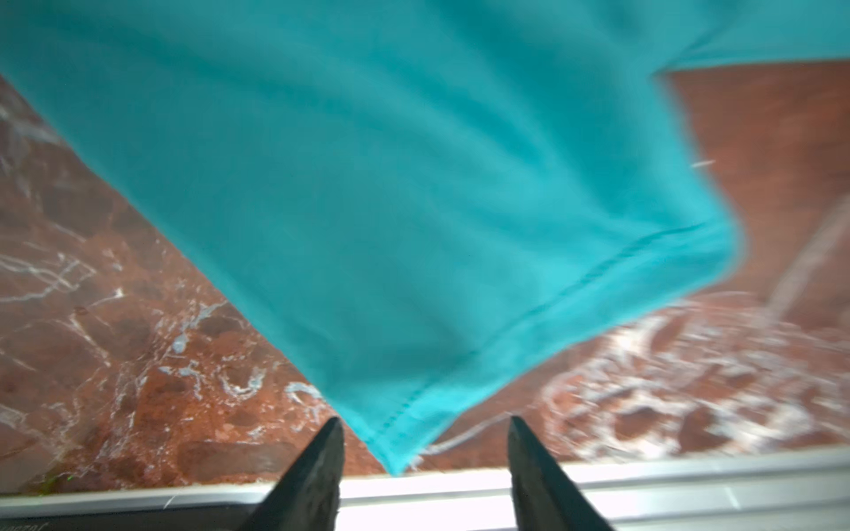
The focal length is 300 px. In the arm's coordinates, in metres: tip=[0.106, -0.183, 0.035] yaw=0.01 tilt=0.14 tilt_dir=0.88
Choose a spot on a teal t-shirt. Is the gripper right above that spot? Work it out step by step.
Teal t-shirt: at (417, 174)
Going straight down, the gripper lands at: (415, 385)
Gap right in the image ≈ 0.002 m
Gap up in the image ≈ 0.073 m
Image right, in the arm's axes = (cos(yaw), sin(yaw)) = (cos(0.01), sin(0.01)) = (1.000, 0.010)
Image up, in the arm's axes = (-sin(yaw), cos(yaw)) = (-0.010, 1.000)
Move = gap right × image right + gap up × image up = 0.002 × (1.000, 0.010) + 0.073 × (-0.010, 1.000) = (0.001, 0.073) m
New position = tip + move = (0.106, -0.183) + (0.001, 0.073) = (0.107, -0.110) m
Distance to move = √(0.001² + 0.073²) = 0.073 m
Lined up (within 0.02 m)? 0.073 ≥ 0.02, so no
